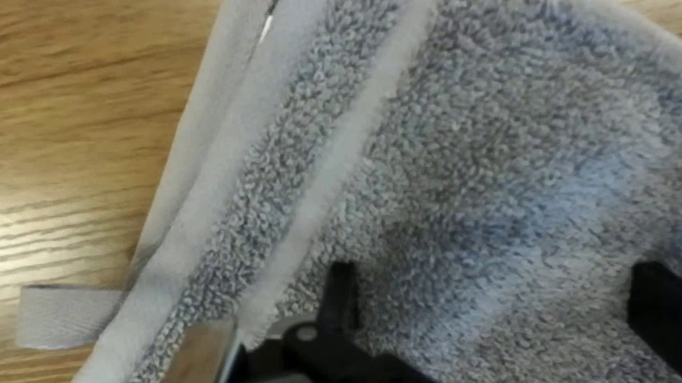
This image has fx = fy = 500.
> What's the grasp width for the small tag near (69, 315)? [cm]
about 2.2 cm
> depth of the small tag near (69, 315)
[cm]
about 17.1 cm
